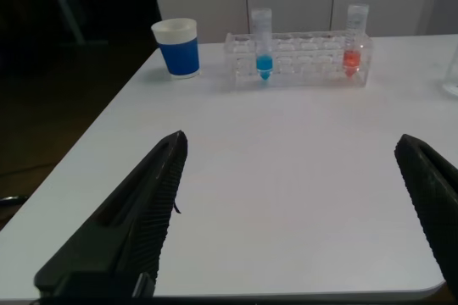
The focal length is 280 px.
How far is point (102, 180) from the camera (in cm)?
32.2
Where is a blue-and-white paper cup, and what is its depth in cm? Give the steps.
Location: (184, 55)
Endpoints: (173, 19), (177, 78)
Span in the image = sqrt((177 - 173)^2 + (78 - 19)^2) = 59 px
Actual span ≈ 10.7 cm
Depth = focal length * actual span / span in the image = 280 * 10.7 / 59 = 50.8 cm
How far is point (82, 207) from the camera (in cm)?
29.2
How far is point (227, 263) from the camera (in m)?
0.24
